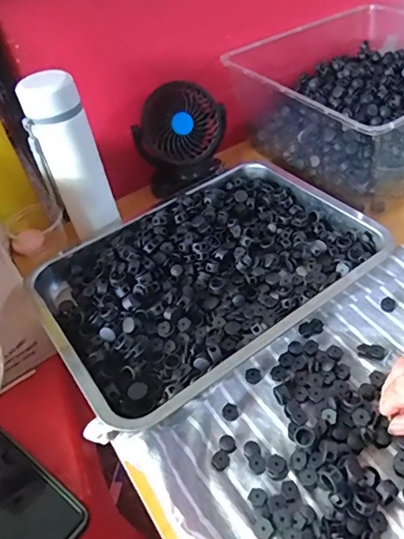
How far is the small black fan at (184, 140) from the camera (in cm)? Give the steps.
Edge pixels: (169, 82), (169, 198)
Physical size ≈ 15.7 cm
Size in the image = 198 - 82 = 116 px
Focal length ≈ 470 px
Distance = focal length × physical size / size in the image = 470 × 15.7 / 116 = 63.6 cm
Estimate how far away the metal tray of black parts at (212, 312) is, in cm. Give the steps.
Edge pixels: (94, 414), (380, 224)
Physical size ≈ 38.3 cm
Size in the image = √((380 - 94)² + (414 - 224)²) = 343 px
Distance = focal length × physical size / size in the image = 470 × 38.3 / 343 = 52.5 cm
